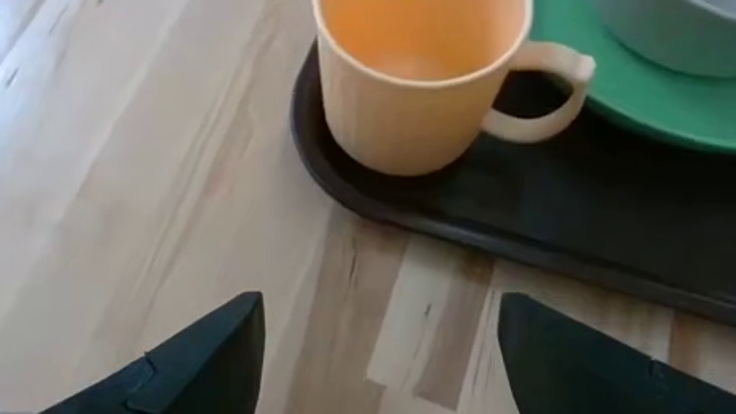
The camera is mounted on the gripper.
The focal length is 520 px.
If I'm looking through this camera, how far away is the cup located at (419, 51)? Use mm. Digits only.
276
distance from camera to point (713, 368)? Use mm. Digits only.
244
How far into the scene is point (23, 294), counting from the camera? Use mm. Digits only.
248
how far is point (437, 283) from the cup located at (419, 51) in real life
Use mm. Digits only.
121
Between point (713, 368) and point (23, 294), how far is it? Use mm. Digits only.
338
need distance point (346, 159) to point (248, 211)
Use mm. Digits only.
59
Need depth of point (346, 159) from the camera. Use mm. Digits only.
273
